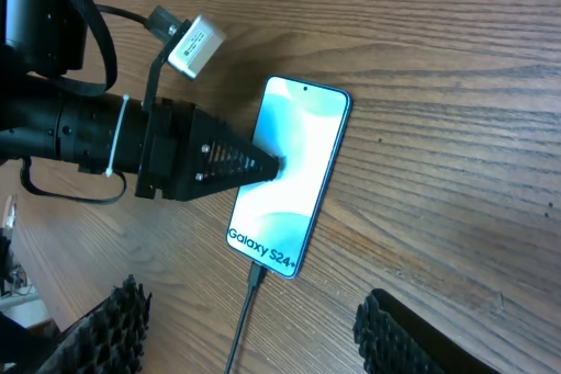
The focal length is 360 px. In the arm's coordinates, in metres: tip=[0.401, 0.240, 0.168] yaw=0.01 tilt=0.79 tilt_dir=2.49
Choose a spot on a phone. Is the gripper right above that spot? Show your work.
Phone: pixel (303, 114)
Spot straight below the gripper: (432, 233)
Gap right in the picture ≈ -0.095 m
Gap up in the picture ≈ 0.089 m
Picture right, in the arm's axes = (cos(yaw), sin(yaw)) = (cos(0.01), sin(0.01)) = (1.000, 0.010)
Picture up, in the arm's axes = (-sin(yaw), cos(yaw)) = (-0.010, 1.000)
Move = gap right * picture right + gap up * picture up = -0.095 * (1.000, 0.010) + 0.089 * (-0.010, 1.000) = (-0.096, 0.088) m
Target = tip + move = (0.401, 0.240) + (-0.096, 0.088) = (0.305, 0.328) m
Length of the move = sqrt((-0.096)^2 + 0.088^2) = 0.130 m
Lined up (within 0.02 m)? 0.130 >= 0.02, so no
